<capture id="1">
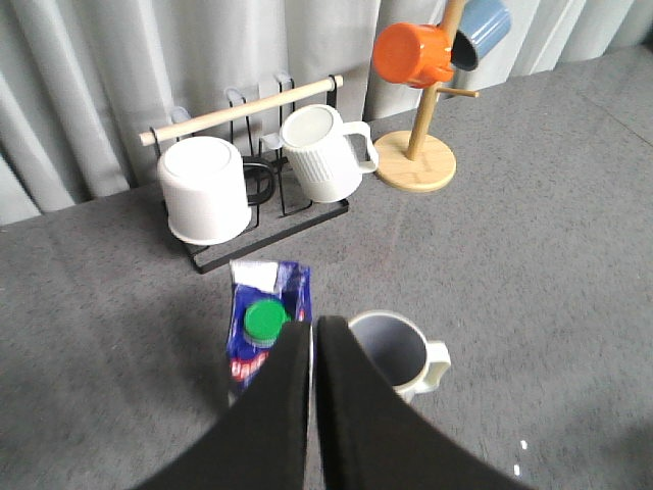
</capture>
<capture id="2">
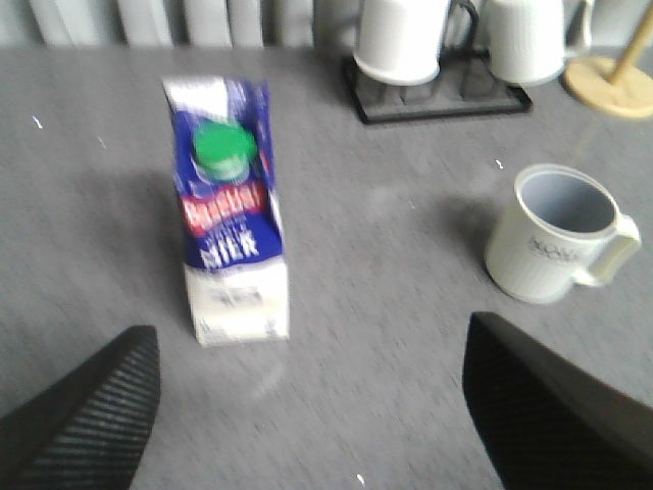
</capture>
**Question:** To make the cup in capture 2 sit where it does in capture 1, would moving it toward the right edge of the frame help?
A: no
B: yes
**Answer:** A

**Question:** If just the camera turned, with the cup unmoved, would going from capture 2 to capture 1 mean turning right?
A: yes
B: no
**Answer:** A

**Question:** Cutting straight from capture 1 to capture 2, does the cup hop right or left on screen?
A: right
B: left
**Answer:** A

